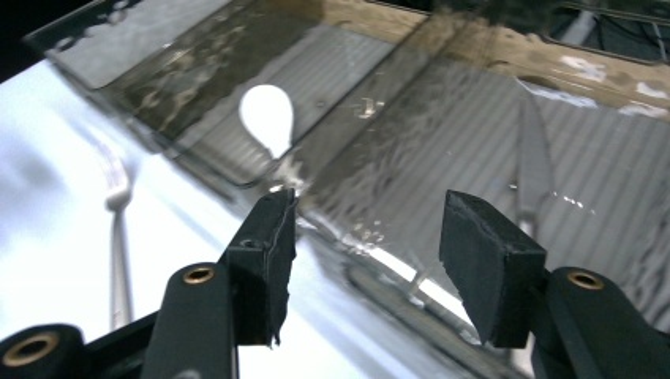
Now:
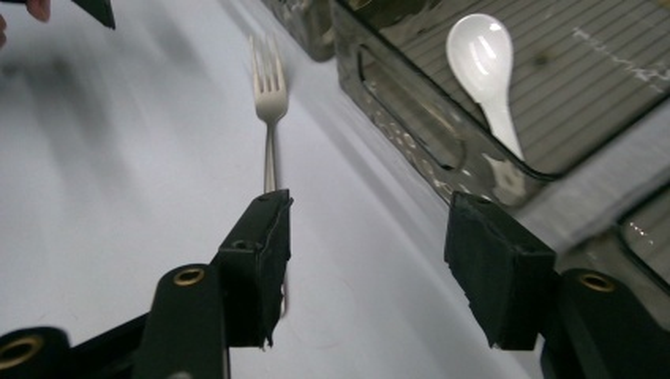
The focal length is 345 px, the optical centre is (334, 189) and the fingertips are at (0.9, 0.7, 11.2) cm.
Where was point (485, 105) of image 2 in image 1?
[271, 147]
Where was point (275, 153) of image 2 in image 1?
[122, 234]
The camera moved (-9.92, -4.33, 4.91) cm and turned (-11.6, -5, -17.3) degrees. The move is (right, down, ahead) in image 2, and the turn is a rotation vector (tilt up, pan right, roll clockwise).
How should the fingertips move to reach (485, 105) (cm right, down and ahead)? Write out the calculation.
Match in image 1: (271, 147)
Lens distortion: small
Corrected for the turn = (271, 147) rotated by (11.6, 5, 17.3) degrees = (326, 62)
Shift in x = 326 - 485 = -159 px
Pixels from centre = 326 - 334 = -8 px
Depth = (focal length × move right - pixels from centre × move ahead) / shift = (345 × (-9.92) - (-8) × 4.91) / (-159) = (-3422.4 - (-39.28)) / (-159) = -3383.12 / (-159) = 21.3 cm
Right of the camera = (x - centre x) × depth / focal length = (485 - 334) × 21.3 / 345 = 9.3 cm
Down from the camera = (y - centre y) × depth / focal length = (105 - 189) × 21.3 / 345 = -5.2 cm
Offset = (right, down, depth) - fingertips = (9.3, -5.2, 21.3) - (0.9, 0.7, 11.2) = (8.4, -5.9, 10.1) cm
If I closed now, would that point be between the fingertips? no
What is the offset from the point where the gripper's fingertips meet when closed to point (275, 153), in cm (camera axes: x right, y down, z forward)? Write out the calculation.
Match in image 1: (122, 234)
Lens distortion: small
Corrected for the turn = (122, 234) rotated by (11.6, 5, 17.3) degrees = (166, 106)
Shift in x = 166 - 275 = -109 px
Pixels from centre = 166 - 334 = -168 px
Depth = (focal length × move right - pixels from centre × move ahead) / shift = (345 × (-9.92) - (-168) × 4.91) / (-109) = (-3422.4 - (-824.88)) / (-109) = -2597.52 / (-109) = 23.8 cm
Right of the camera = (x - centre x) × depth / focal length = (275 - 334) × 23.8 / 345 = -4.1 cm
Down from the camera = (y - centre y) × depth / focal length = (153 - 189) × 23.8 / 345 = -2.5 cm
Offset = (right, down, depth) - fingertips = (-4.1, -2.5, 23.8) - (0.9, 0.7, 11.2) = (-5.0, -3.2, 12.6) cm
If I closed now, would that point be between the fingertips? no
